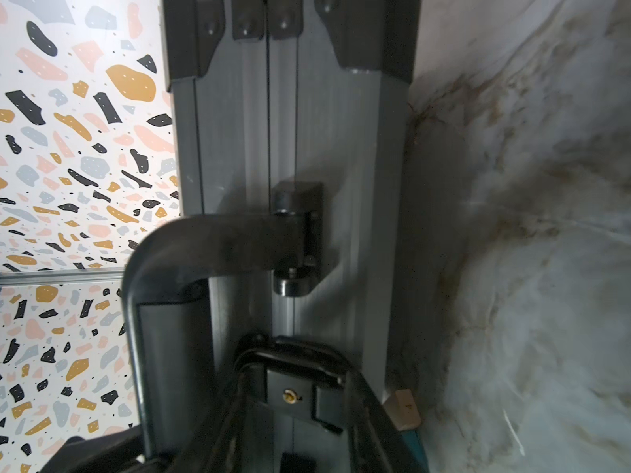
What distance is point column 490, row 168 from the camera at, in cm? 15.3 cm
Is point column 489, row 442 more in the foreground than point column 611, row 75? no
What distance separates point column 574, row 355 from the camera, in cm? 11.7 cm
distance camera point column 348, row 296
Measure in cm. 10.2 cm
